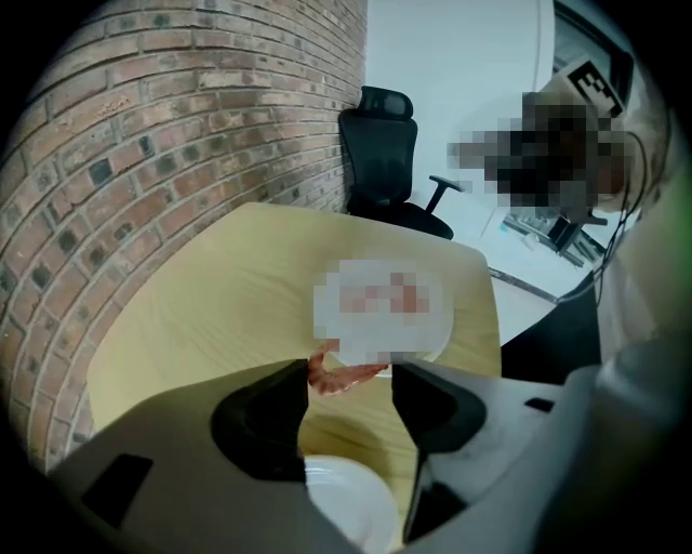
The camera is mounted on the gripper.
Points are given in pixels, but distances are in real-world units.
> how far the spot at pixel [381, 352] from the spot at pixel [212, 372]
180 mm
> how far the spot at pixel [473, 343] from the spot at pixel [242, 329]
260 mm
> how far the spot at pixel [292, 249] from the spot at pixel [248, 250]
86 mm
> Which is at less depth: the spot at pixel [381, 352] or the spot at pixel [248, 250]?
the spot at pixel [381, 352]
